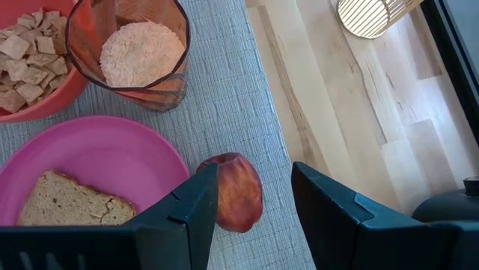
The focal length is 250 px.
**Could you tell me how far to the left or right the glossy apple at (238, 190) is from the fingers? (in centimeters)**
Left 1 centimeter

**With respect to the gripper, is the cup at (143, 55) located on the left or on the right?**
Left

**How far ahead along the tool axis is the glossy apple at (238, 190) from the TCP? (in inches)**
About 4 inches

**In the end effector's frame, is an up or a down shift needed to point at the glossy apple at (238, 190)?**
Down

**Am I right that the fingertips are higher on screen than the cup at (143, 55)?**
No

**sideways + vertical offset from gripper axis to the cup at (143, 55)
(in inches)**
Left 4 inches and up 2 inches

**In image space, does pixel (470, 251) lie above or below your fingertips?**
Below

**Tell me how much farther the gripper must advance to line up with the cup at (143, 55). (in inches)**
About 5 inches

